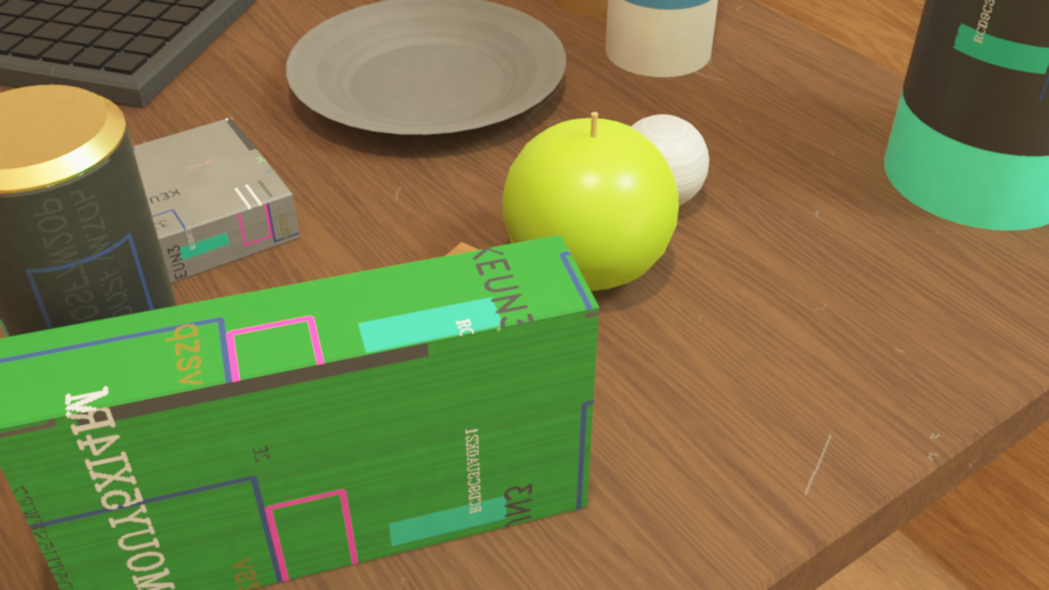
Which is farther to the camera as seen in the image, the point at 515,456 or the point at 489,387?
the point at 515,456

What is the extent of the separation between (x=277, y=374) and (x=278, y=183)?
0.659ft

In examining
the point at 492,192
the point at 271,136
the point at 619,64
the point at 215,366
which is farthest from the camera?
the point at 619,64

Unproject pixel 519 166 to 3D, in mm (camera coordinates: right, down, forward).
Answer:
(-2, -51, 434)

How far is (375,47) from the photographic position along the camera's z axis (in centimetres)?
60.8

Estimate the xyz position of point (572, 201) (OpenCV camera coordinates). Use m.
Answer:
(0.018, -0.036, 0.415)

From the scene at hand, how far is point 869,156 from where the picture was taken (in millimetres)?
537

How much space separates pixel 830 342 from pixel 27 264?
11.63 inches

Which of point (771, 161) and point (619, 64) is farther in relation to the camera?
point (619, 64)

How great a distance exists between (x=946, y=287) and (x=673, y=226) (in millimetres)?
124

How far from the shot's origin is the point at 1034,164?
46.8 cm

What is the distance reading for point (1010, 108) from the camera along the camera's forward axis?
1.487 ft

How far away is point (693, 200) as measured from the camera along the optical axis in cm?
50.9

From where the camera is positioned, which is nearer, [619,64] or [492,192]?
[492,192]

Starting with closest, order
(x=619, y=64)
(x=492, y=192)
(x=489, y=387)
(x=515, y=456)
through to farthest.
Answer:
(x=489, y=387), (x=515, y=456), (x=492, y=192), (x=619, y=64)

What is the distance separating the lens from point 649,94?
58.2 centimetres

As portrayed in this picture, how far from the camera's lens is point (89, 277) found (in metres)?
0.318

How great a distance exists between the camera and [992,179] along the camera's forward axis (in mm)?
476

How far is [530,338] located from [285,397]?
71 mm

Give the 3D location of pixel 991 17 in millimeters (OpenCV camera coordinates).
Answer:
(188, -112, 437)

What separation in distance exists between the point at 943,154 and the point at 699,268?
0.401ft

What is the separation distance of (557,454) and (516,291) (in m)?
0.063

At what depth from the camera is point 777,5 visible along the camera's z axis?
1.091m
